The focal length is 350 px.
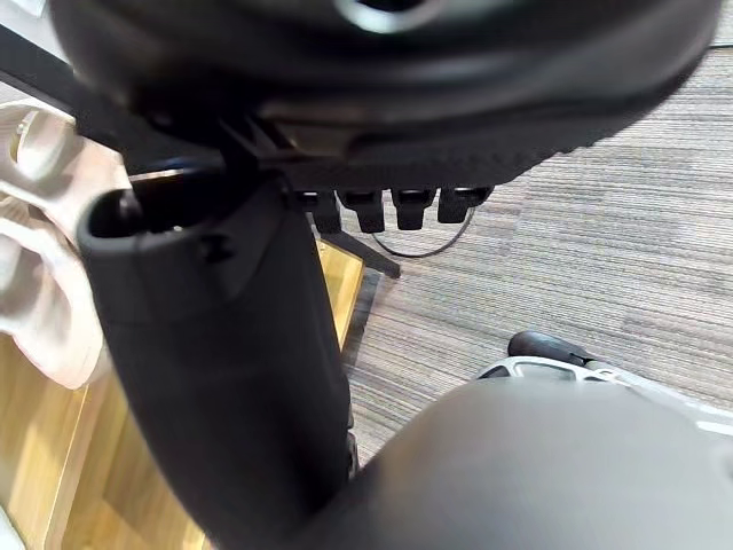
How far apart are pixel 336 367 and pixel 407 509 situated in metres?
0.028

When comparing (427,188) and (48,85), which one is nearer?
(427,188)

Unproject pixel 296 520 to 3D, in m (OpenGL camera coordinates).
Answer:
(-0.014, -0.042, -0.060)

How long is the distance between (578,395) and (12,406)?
18.30 inches

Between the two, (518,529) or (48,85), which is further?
(48,85)

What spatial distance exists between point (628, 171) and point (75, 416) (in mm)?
722

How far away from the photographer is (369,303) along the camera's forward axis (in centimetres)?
67.7

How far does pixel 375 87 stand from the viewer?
4.4cm

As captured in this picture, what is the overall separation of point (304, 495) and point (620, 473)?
0.077 metres

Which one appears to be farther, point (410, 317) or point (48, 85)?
point (410, 317)

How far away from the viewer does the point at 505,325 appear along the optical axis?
1.827 ft

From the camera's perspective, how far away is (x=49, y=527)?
0.258 m

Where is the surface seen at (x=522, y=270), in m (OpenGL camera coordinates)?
(0.241, 0.016, -0.560)

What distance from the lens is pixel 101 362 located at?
23.0 cm

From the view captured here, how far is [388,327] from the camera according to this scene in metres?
0.648

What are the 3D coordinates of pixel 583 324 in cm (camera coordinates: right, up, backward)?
(30.9, -6.5, -51.1)

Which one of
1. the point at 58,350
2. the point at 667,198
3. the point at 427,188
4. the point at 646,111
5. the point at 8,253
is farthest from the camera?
the point at 667,198

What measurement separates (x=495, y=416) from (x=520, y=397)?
23mm

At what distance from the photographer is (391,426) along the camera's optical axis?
61.2cm

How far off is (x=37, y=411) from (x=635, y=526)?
0.415 m

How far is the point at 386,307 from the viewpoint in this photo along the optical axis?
0.658 m

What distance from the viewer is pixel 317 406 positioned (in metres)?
0.060

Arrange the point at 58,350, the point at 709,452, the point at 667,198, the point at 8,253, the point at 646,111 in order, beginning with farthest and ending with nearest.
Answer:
1. the point at 667,198
2. the point at 8,253
3. the point at 58,350
4. the point at 709,452
5. the point at 646,111
